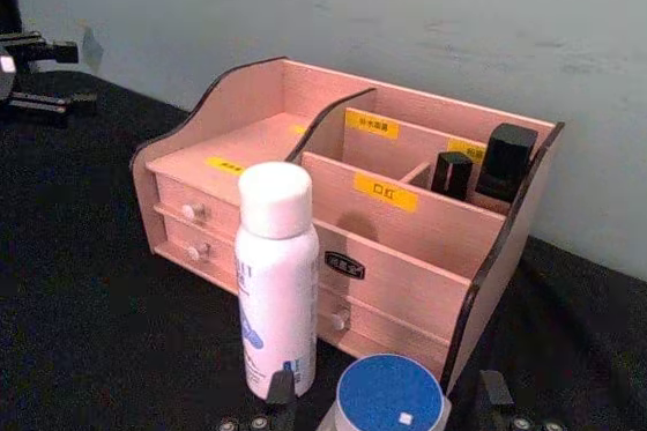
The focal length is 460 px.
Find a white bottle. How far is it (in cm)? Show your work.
Location: (277, 276)
Edge pixels: (238, 280), (317, 280)
Size in the image = 317 - 238 = 79 px
Real size ≈ 4.1 cm
Distance = focal length × real size / size in the image = 460 × 4.1 / 79 = 23.9 cm
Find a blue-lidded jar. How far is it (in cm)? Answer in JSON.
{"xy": [380, 411], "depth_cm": 21.3}
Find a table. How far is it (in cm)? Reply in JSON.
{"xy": [104, 346], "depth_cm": 31.2}
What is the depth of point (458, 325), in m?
0.252
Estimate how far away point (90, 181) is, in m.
0.495
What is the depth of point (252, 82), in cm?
42.7
